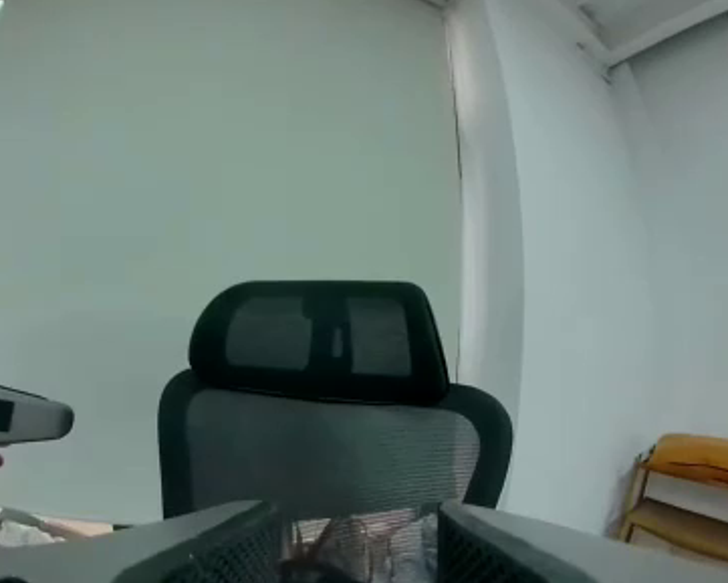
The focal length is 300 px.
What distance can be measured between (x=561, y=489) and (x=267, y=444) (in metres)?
1.00

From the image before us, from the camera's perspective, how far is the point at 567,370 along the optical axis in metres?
0.82

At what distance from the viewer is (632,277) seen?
1146 millimetres

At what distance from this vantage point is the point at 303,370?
1.396 feet

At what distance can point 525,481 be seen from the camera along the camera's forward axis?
2.349ft

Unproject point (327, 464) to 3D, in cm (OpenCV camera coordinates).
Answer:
(-5.3, 25.3, 39.8)

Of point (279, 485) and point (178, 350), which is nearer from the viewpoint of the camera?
point (279, 485)

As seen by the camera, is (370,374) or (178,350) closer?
(370,374)

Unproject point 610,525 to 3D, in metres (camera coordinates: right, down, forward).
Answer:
(1.208, 1.046, 0.956)

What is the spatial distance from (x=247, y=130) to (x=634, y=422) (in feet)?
6.14

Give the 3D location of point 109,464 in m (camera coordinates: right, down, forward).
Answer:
(-0.577, 0.364, 0.487)

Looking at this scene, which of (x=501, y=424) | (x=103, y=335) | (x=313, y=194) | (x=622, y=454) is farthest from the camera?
(x=622, y=454)

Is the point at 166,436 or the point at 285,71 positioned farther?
the point at 285,71

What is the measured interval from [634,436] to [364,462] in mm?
1491

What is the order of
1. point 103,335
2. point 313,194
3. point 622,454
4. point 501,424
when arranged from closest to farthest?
point 501,424, point 103,335, point 313,194, point 622,454

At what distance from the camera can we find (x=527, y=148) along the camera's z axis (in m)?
0.87

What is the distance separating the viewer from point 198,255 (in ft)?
2.19

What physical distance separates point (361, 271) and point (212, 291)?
1.260 ft

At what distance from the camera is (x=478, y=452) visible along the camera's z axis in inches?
14.59

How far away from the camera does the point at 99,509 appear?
448 mm

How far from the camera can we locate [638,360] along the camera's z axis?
1.10 metres

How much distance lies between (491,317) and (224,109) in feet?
3.08

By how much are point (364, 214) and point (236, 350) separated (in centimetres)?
56.7
